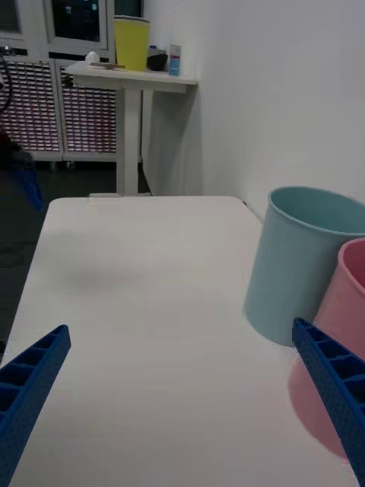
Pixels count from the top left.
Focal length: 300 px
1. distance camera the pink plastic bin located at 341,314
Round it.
30 centimetres.
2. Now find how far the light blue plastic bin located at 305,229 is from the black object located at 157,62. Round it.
194 centimetres.
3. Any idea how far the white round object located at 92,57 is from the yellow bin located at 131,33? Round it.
28 centimetres.
